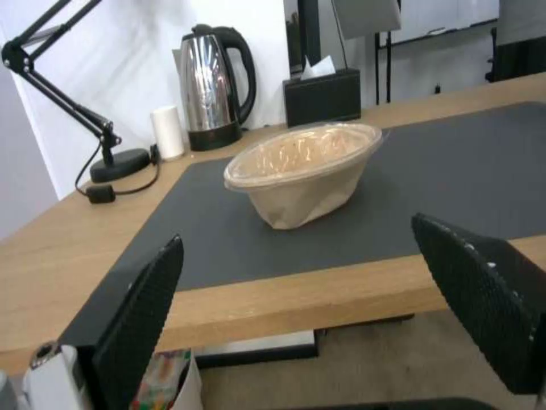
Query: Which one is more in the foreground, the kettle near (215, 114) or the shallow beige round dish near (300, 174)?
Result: The shallow beige round dish
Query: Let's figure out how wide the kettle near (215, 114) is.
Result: Approximately 195 millimetres
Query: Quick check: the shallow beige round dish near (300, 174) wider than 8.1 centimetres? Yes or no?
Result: Yes
